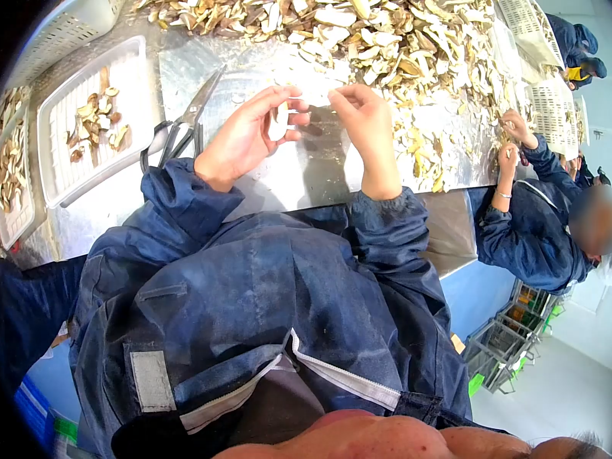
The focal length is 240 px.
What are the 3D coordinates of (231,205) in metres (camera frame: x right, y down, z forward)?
(-0.097, -0.031, 0.294)

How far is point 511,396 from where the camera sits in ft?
4.599

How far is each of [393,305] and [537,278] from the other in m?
0.613

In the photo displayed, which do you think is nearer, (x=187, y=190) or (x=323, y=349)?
(x=323, y=349)

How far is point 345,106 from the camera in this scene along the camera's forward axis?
28.8 centimetres

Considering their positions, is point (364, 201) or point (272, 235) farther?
point (364, 201)

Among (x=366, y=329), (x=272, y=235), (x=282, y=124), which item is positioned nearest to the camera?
(x=366, y=329)

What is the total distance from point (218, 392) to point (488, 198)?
100.1cm

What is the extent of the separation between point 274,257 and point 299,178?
0.649 ft

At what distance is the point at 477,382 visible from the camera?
1.690m

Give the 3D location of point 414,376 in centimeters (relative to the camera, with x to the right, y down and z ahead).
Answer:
(9.1, 13.1, 16.2)

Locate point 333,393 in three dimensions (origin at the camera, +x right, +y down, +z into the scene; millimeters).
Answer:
(16, 116, 137)

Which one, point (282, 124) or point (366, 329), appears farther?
point (282, 124)

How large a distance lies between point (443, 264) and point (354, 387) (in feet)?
2.421

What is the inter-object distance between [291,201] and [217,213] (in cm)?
14.0

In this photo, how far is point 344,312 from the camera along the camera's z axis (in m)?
0.176

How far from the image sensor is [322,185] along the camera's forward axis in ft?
1.278

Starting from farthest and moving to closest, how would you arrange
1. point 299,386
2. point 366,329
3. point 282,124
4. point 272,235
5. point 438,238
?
point 438,238
point 282,124
point 272,235
point 366,329
point 299,386

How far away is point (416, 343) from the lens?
0.195 m

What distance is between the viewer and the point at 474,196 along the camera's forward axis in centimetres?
68.3

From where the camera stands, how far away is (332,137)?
1.221 feet

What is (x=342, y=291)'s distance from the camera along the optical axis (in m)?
0.189

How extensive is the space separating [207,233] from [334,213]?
10.45 inches
